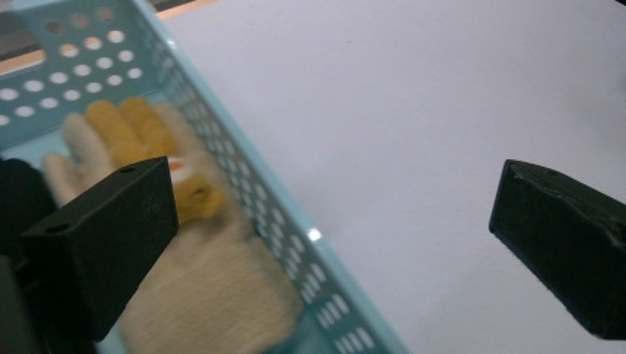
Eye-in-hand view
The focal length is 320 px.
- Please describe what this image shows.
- The image shows a blue-green perforated basket holding beige and yellow gloves on a pale surface, seen between the two dark jaws of a gripper.
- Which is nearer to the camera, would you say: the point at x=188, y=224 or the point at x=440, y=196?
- The point at x=188, y=224
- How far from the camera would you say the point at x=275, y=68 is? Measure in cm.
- 29.2 cm
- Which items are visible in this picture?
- A perforated basket, beige and yellow gloves, a pale flat surface and two dark gripper jaws are visible.
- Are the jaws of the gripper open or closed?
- The jaws of the gripper are open.
